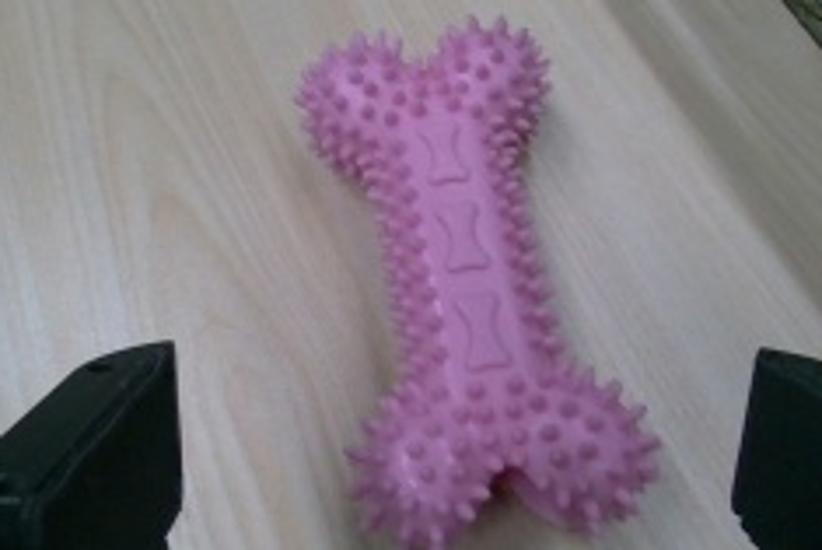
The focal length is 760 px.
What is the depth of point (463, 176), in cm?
16.1
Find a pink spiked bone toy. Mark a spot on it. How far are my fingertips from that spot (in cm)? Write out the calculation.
Where the fingertips would meet: pixel (443, 373), depth ≈ 11.2 cm
Pink spiked bone toy: pixel (494, 415), depth ≈ 14.2 cm
Forward = object depth − fingertip depth = 14.2 − 11.2 = 3.0 cm
Right of the fingertips ≈ 1.2 cm
Down from the fingertips ≈ 1.0 cm
Distance = √(forward² + right² + down²) = √(3.0² + 1.2² + 1.0²) = 3.4 cm
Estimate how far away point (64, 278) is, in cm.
18.8
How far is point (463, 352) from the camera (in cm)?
14.7
